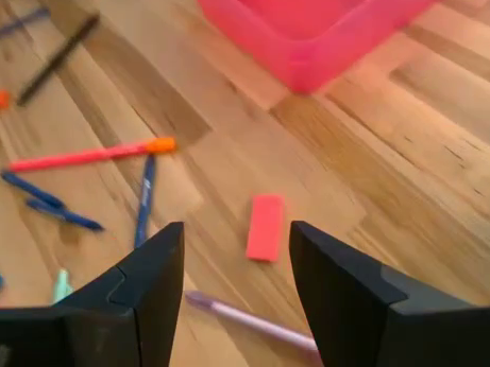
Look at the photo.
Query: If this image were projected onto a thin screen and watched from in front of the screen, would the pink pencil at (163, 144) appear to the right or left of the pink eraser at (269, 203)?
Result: left
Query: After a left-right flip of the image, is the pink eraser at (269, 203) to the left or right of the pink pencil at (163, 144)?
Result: left
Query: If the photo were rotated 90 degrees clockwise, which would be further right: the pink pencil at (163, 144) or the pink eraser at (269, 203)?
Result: the pink pencil
